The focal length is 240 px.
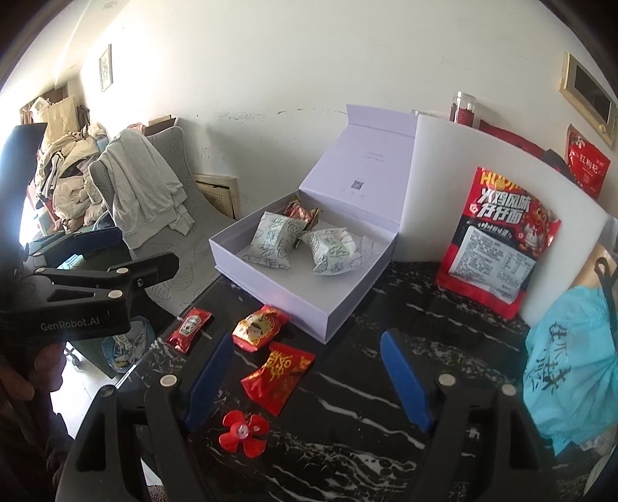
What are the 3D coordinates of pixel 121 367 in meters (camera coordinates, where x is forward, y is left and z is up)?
(0.671, 0.741, -0.400)

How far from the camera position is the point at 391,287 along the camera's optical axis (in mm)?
348

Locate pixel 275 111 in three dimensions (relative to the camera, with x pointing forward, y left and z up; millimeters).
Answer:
(643, 101, 506)

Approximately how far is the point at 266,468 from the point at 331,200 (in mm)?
426

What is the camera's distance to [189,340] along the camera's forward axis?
0.27 metres

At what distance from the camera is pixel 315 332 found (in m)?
0.28

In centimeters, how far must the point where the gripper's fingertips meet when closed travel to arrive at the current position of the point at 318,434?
15.1

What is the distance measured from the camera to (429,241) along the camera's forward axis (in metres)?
0.35

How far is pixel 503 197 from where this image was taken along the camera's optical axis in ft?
0.75

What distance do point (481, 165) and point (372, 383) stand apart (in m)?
0.32

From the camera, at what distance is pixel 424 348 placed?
0.27 m

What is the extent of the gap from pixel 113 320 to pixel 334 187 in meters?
0.42

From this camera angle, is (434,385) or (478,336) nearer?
(434,385)

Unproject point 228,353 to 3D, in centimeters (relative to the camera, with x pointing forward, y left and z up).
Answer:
(10.0, 3.6, -3.9)

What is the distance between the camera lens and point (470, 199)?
0.897ft

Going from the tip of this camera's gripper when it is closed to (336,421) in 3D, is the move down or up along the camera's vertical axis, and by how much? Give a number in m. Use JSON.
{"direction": "down", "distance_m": 0.124}

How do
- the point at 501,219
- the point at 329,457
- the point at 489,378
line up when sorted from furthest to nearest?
the point at 501,219 → the point at 489,378 → the point at 329,457

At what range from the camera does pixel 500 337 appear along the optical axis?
26.4 centimetres

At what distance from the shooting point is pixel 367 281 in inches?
12.27

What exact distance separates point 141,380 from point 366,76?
0.78m

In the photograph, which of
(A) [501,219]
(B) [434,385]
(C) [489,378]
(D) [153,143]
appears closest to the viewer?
(B) [434,385]

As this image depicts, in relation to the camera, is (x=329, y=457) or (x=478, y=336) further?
(x=478, y=336)

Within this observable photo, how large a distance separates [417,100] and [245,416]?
27.81 inches

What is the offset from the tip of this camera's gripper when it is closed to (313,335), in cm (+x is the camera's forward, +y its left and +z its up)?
(15.7, -0.7, -4.8)

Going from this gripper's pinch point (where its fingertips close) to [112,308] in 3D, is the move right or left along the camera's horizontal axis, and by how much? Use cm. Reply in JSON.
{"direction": "left", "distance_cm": 8.6}

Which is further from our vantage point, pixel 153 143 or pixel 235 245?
pixel 153 143

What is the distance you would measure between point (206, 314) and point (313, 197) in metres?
0.30
